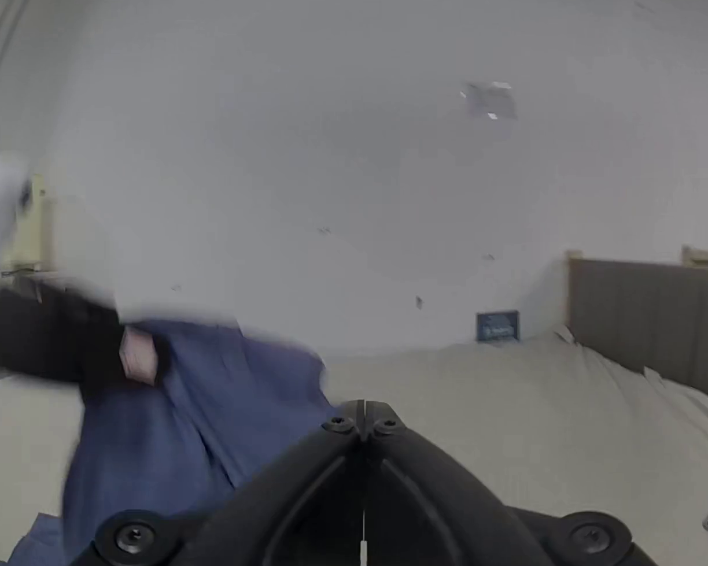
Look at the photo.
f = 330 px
Is it the case that the point at (417, 421) is closer to the camera than the point at (417, 335)? Return a boolean. true
What's the length of the vector from the point at (417, 335) to the point at (589, 239) (centimetres)? A rough figure will do. 82
Which is further off, the point at (589, 239) or the point at (575, 462)? point at (589, 239)
What is the depth value of the point at (408, 167) (centimetres)? A rough figure will do. 114
What is the depth value of the point at (520, 335) (centimetres)? A rough figure will do. 117
Report the depth value at the point at (294, 123). Measure in centimetres. A rough figure will do. 115
Taking depth into account, what's the distance between the point at (294, 123) and the point at (417, 421) (centimetres)? A rough figure will do. 110
